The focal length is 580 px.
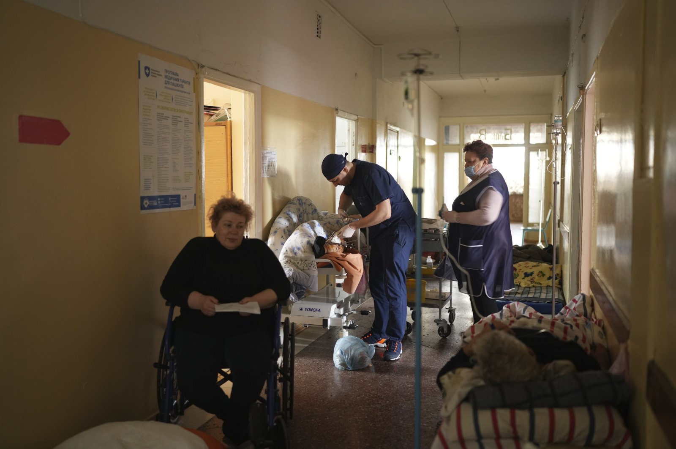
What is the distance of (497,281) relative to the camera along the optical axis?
11.5ft

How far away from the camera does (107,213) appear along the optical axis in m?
2.58

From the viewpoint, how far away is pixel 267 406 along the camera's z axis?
253 cm

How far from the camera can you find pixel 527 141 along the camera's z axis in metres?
11.5

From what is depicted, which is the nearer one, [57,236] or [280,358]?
[57,236]

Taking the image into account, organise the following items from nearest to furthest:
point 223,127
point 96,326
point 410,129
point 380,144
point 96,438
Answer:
point 96,438, point 96,326, point 223,127, point 380,144, point 410,129

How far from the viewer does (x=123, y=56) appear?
2662mm

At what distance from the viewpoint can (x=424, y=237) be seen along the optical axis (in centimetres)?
434

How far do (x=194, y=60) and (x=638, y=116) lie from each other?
234 cm

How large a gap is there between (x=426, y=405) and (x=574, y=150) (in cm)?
252

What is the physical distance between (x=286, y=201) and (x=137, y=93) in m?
1.97

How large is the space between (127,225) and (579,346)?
1994 mm

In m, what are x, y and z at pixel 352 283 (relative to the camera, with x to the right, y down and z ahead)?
(0.09, 0.39, 3.86)

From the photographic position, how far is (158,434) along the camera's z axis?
85.7 inches

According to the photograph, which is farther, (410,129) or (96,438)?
(410,129)

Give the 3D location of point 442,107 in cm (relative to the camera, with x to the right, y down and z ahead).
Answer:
(213, -239, 1192)

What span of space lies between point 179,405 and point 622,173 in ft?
7.28

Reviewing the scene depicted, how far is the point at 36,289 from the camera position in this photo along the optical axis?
222 cm

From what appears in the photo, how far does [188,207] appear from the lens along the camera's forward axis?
3.24m

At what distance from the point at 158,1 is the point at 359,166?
1.60 meters

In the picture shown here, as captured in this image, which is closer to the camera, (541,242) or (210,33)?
(210,33)

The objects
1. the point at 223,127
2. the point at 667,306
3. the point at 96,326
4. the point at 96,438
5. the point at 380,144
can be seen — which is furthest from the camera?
the point at 380,144

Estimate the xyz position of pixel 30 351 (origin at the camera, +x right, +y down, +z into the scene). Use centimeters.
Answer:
(-116, 48, 219)
